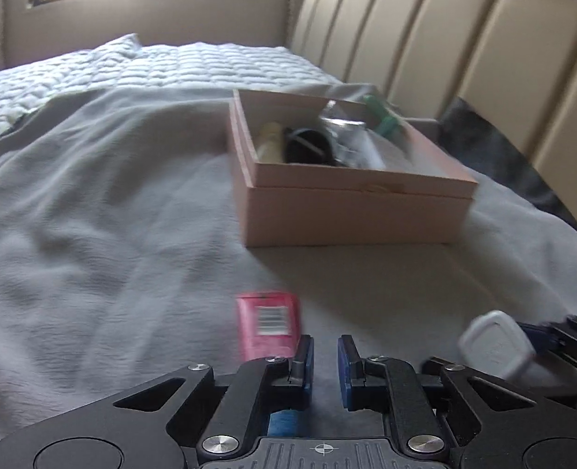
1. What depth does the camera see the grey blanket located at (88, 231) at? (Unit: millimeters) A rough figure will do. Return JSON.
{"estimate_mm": 251}
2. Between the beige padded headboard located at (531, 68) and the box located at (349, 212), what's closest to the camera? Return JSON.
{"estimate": "box"}
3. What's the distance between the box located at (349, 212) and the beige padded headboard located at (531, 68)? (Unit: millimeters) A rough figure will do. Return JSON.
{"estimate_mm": 377}
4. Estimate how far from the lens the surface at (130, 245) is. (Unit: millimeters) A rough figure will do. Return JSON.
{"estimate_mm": 252}
